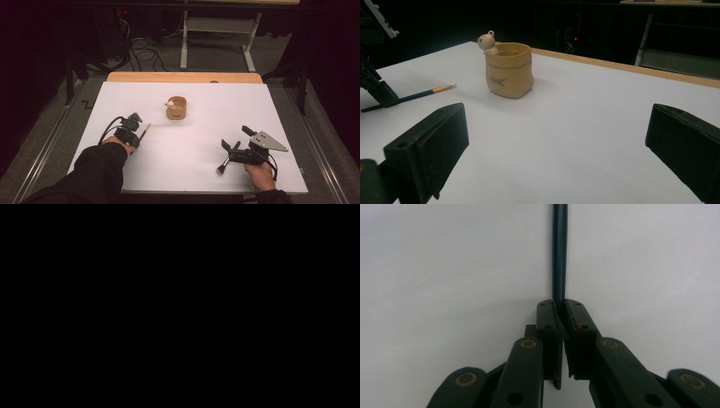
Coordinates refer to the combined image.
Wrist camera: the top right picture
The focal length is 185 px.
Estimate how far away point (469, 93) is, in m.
0.343
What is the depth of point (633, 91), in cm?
32.9
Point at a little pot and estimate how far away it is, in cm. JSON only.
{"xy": [509, 70], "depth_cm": 28.9}
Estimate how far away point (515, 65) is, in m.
0.285
